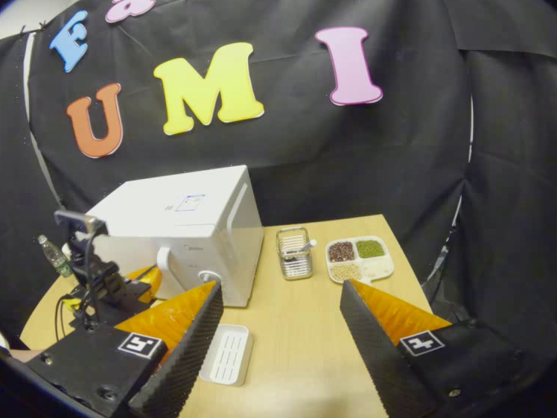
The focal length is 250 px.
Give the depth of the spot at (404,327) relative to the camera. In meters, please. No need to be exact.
Approx. 0.09 meters.
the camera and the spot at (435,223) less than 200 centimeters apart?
Yes.
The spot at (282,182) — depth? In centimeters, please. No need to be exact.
Approx. 80 centimeters.
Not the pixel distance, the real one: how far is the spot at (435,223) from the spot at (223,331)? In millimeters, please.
Approx. 938 millimeters.
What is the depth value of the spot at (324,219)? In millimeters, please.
Approx. 868 millimeters.
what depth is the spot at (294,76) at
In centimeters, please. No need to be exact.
Approx. 63 centimeters.
